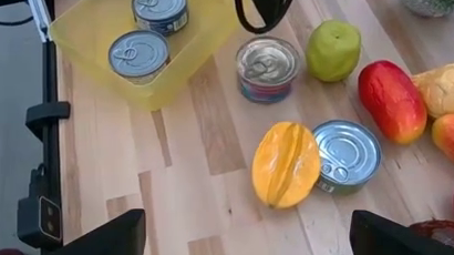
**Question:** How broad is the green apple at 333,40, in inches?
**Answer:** 2.6 inches

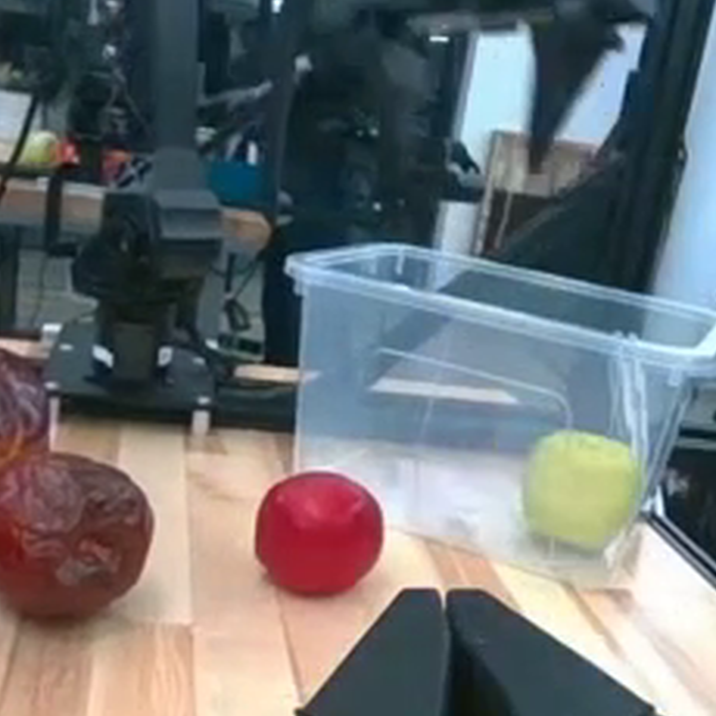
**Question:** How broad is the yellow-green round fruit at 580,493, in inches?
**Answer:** 2.5 inches

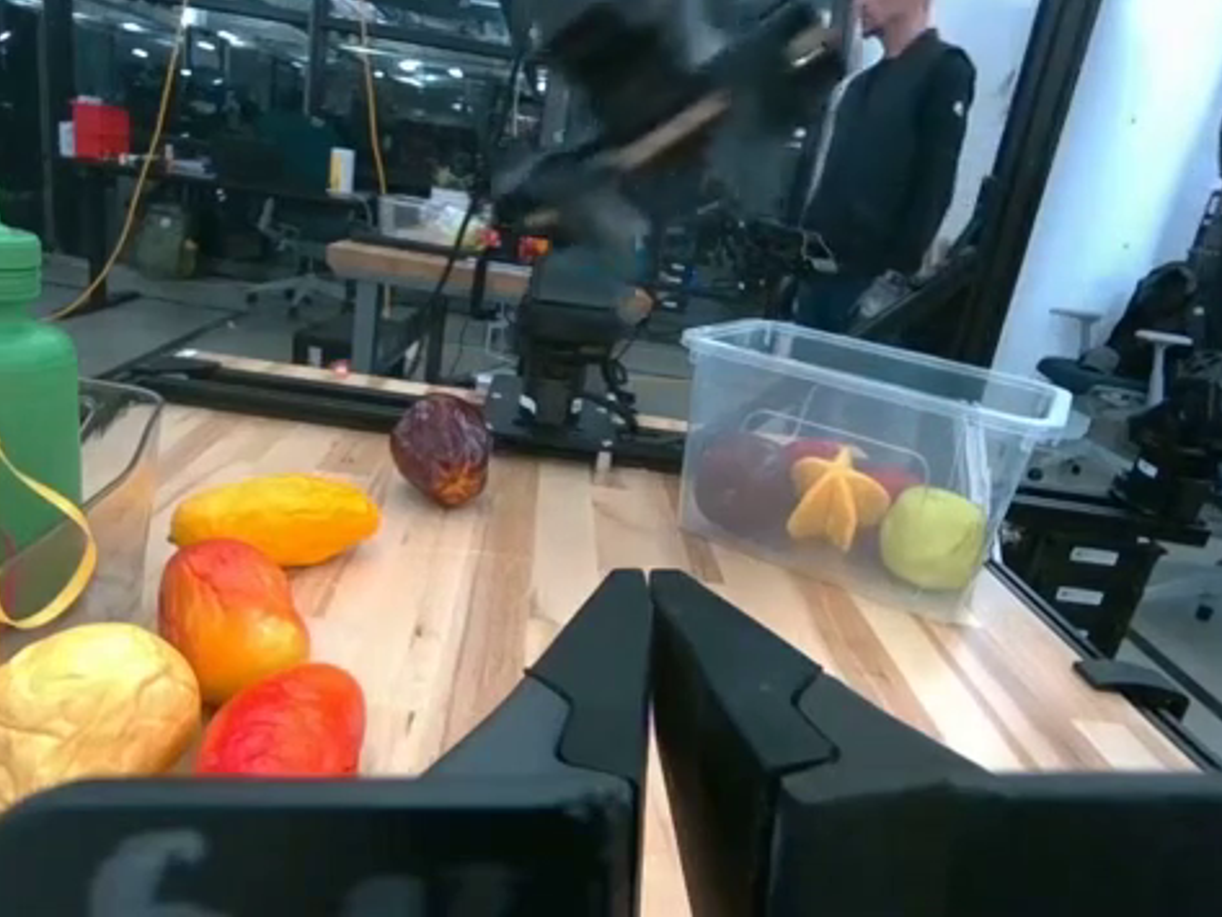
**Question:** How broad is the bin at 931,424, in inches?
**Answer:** 8.5 inches

